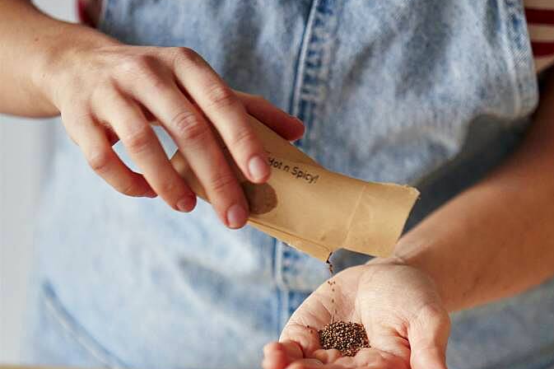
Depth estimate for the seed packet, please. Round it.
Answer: 90 cm
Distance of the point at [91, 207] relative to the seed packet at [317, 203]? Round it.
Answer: 33 cm
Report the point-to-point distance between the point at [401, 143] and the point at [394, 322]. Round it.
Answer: 21 cm
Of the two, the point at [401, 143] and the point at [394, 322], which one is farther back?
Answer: the point at [401, 143]
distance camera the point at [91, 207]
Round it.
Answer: 118 cm
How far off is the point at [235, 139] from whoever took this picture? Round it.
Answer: 86 cm
